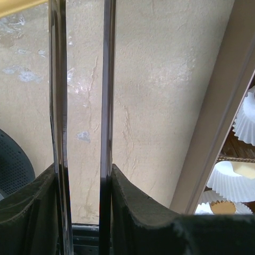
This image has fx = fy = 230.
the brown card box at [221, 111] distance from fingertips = 12 cm
